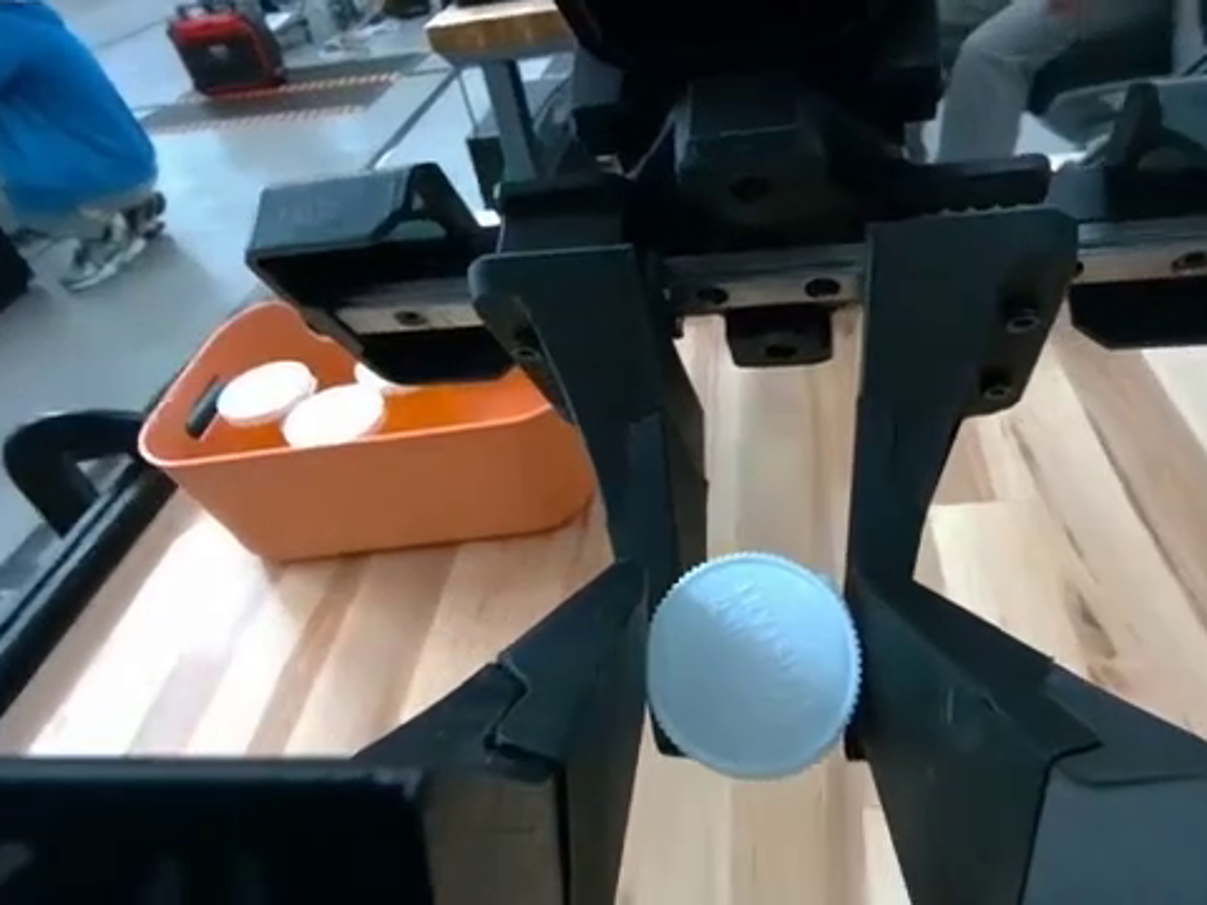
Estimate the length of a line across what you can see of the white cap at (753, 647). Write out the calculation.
Actual size ≈ 2.5 cm
Edges: (753, 554), (753, 778)
Apparent size = 778 − 554 = 224 px
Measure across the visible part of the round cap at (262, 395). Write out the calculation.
Actual size ≈ 4.5 cm
Edges: (218, 414), (310, 375)
Apparent size = √((310 − 218)² + (414 − 375)²) = 100 px
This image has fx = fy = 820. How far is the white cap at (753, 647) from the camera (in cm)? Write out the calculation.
Distance = focal length × actual size ÷ apparent size = 820 × 2.5 ÷ 224 = 9.2 cm
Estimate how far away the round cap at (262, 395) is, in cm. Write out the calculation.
Distance = focal length × actual size ÷ apparent size = 820 × 4.5 ÷ 100 = 36.9 cm
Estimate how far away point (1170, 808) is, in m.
0.046
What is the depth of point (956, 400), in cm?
12.7
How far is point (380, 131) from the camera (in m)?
3.512
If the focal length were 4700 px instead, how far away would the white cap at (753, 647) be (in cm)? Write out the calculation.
Distance = focal length × actual size ÷ apparent size = 4700 × 2.5 ÷ 224 = 52.5 cm
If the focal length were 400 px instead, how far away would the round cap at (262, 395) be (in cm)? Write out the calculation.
Distance = focal length × actual size ÷ apparent size = 400 × 4.5 ÷ 100 = 18.0 cm
